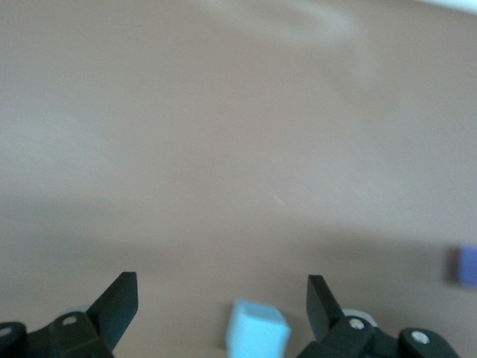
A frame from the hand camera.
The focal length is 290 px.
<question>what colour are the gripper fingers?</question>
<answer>Black</answer>
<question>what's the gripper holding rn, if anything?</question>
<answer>Nothing, it's empty</answer>
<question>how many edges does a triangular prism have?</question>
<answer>A triangular prism has nine edges.</answer>
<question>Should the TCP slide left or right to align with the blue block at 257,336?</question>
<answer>right</answer>
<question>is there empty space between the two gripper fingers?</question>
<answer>Yes</answer>
